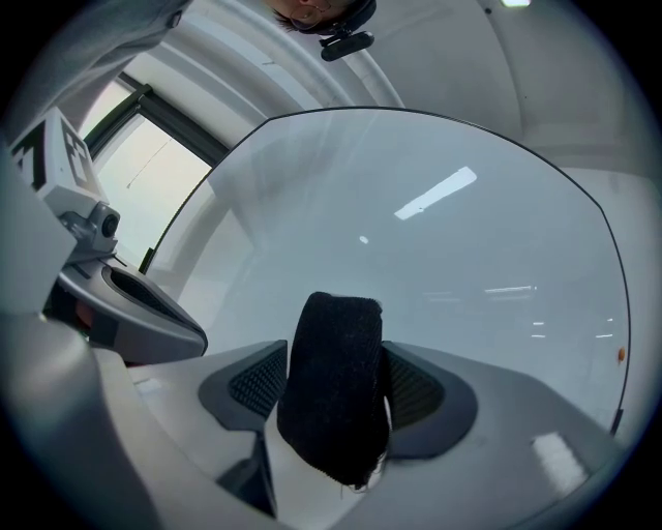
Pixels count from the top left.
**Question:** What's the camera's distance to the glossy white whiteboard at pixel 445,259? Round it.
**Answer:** roughly 14 centimetres

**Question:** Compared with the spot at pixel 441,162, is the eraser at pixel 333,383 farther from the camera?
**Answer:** nope

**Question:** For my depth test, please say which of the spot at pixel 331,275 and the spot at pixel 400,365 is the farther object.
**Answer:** the spot at pixel 331,275

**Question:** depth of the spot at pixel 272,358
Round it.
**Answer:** roughly 9 centimetres

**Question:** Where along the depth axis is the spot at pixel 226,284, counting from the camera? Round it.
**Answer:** roughly 17 centimetres

